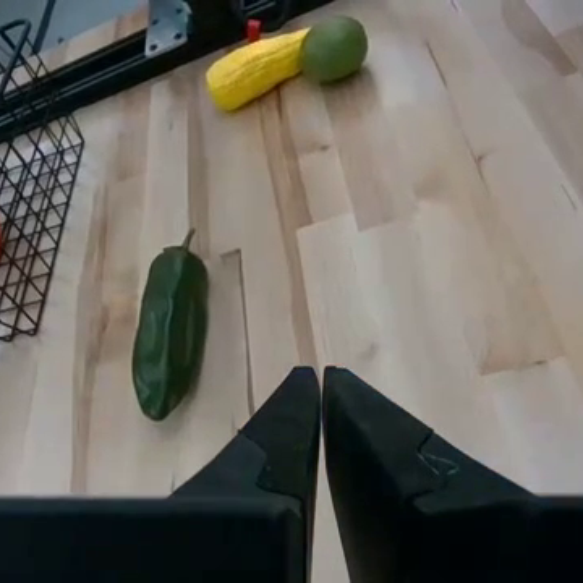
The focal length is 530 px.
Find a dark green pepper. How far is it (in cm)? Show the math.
Pixel: (169, 329)
Endpoints: (139, 319), (206, 330)
Size in pixels = sqrt((206 - 139)^2 + (330 - 319)^2) = 68 px
Real size ≈ 4.5 cm
Distance = focal length * real size / size in pixels = 530 * 4.5 / 68 = 35.1 cm
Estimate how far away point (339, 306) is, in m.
0.338
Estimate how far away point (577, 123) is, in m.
0.345
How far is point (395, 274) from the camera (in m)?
0.335
